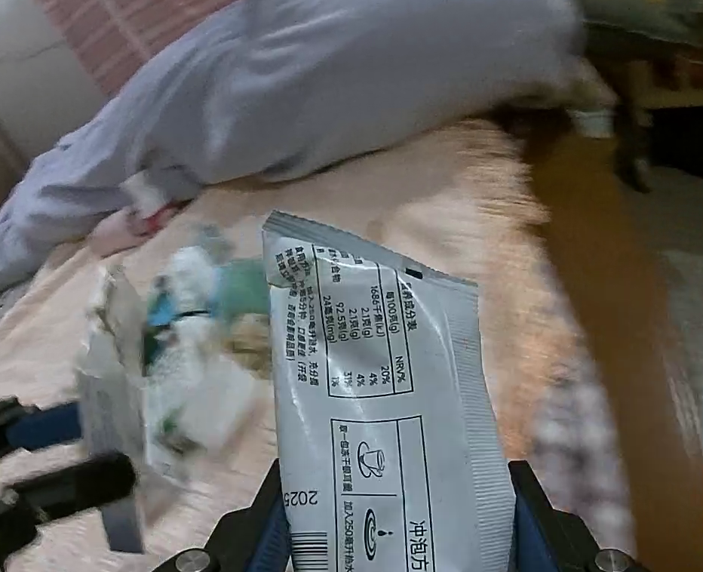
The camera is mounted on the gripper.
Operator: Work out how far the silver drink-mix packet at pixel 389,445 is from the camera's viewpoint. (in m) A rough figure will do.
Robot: 0.10 m.
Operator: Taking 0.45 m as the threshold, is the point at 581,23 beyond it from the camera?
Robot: No.
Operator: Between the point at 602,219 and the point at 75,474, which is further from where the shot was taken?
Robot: The point at 602,219.
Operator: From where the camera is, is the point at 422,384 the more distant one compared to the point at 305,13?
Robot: No.
